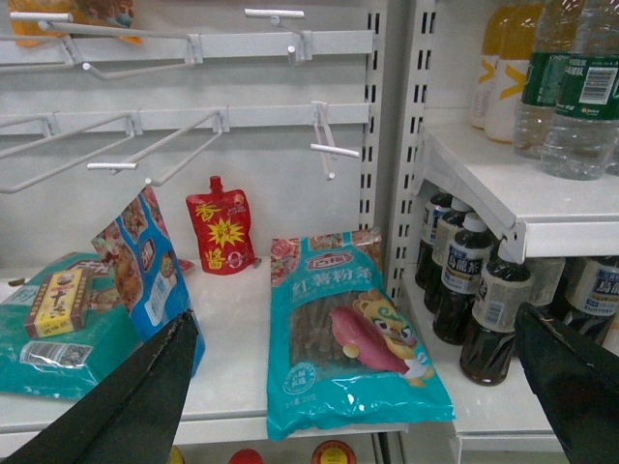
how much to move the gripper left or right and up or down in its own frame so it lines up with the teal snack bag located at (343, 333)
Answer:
right by 26 mm, then down by 274 mm
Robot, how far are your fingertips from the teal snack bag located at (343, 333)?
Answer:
393 mm
